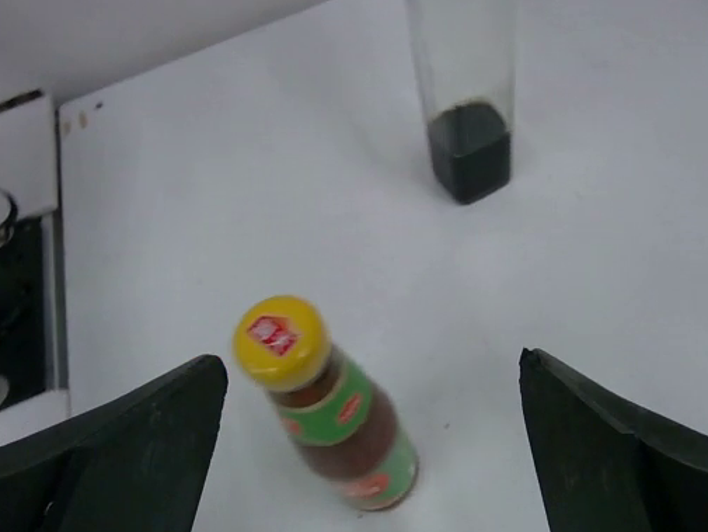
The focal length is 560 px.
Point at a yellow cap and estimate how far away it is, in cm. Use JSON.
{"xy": [281, 338], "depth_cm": 19.6}
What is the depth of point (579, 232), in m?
0.419
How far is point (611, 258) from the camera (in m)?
0.402
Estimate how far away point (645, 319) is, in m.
0.373
